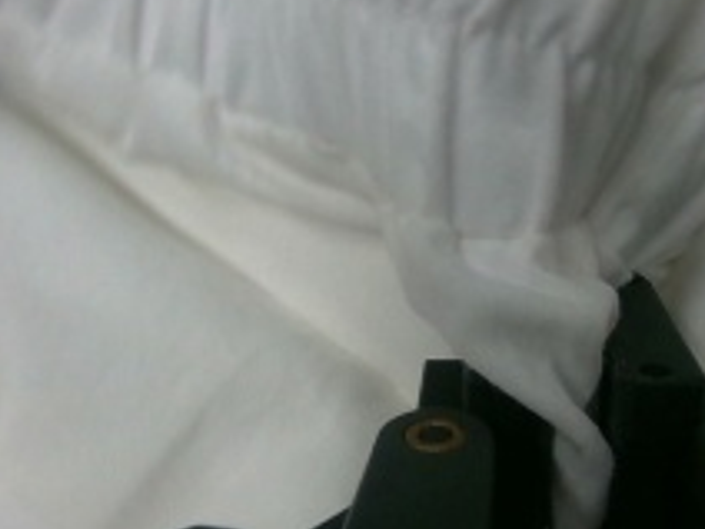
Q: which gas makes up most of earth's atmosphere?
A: nitrogen
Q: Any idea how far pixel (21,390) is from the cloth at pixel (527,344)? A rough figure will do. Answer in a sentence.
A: I'd say 9 cm.
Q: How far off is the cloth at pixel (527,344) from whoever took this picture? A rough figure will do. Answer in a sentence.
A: The camera is 8 cm from the cloth at pixel (527,344).
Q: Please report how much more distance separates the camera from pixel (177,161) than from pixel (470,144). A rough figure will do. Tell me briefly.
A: 6 cm.
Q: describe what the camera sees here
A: A close-up of white fabric with a gathered section, part of it bunched between the dark jaws of a gripper.
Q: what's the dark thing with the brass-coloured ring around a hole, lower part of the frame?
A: a gripper finger
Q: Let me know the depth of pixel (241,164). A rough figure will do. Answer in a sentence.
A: The depth is 15 cm.
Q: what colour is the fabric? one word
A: White
